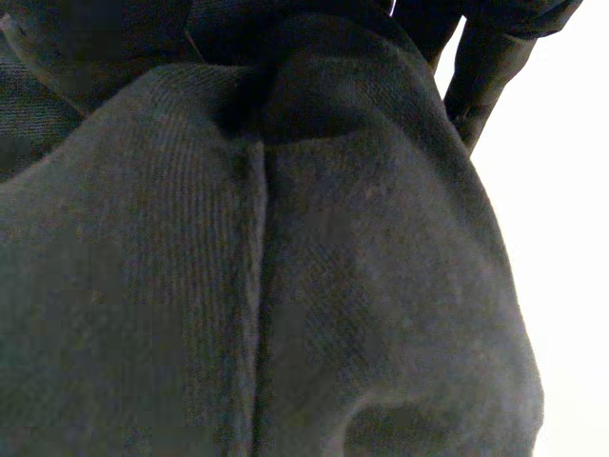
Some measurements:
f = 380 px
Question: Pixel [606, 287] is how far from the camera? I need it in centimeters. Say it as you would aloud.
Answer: forty-eight centimetres

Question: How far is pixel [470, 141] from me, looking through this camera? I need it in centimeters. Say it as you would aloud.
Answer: twelve centimetres

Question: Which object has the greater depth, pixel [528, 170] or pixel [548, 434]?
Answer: pixel [528, 170]

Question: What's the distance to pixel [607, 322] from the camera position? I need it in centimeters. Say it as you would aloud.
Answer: forty-seven centimetres

